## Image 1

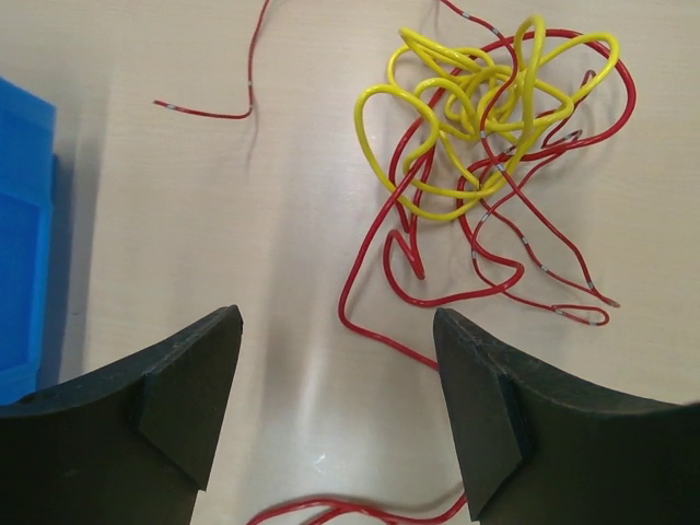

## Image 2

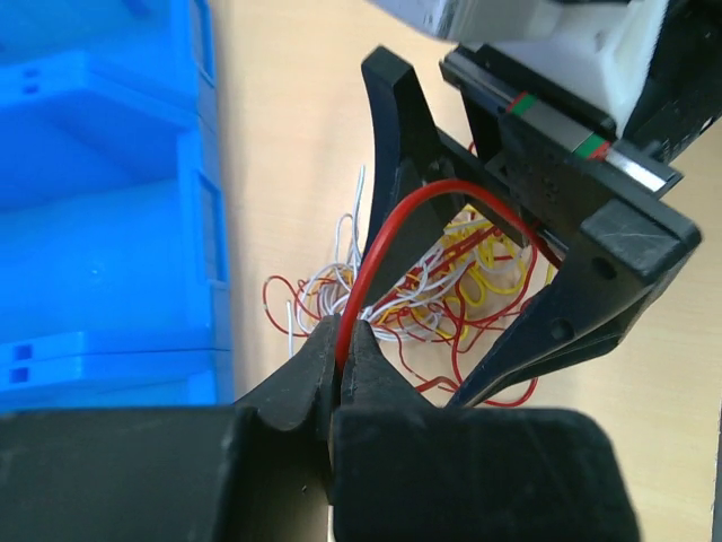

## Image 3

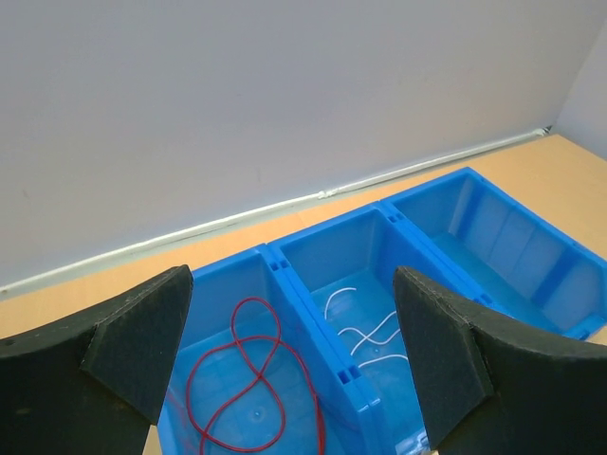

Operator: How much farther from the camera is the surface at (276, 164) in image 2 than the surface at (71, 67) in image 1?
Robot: 12.7 cm
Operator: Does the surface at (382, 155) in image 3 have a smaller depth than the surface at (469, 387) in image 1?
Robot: nope
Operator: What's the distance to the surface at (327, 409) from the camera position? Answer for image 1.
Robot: 18.5 cm
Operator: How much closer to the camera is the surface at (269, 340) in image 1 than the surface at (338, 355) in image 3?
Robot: 12.6 cm
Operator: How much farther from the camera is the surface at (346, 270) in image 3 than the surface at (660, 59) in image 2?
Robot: 36.7 cm
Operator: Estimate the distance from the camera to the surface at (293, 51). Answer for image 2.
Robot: 34.9 cm
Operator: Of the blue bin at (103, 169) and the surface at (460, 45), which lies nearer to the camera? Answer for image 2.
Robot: the surface at (460, 45)
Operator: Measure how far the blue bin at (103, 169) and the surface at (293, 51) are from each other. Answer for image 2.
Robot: 17.1 cm
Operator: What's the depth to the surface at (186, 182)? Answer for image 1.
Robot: 19.6 cm
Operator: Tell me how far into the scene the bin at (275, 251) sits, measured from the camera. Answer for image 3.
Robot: 40.0 cm
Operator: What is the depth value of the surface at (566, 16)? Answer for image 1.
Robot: 18.3 cm
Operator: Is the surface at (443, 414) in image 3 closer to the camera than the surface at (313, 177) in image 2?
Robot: yep
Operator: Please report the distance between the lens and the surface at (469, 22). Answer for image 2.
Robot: 8.2 cm
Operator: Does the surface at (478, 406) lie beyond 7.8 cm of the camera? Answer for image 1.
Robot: yep
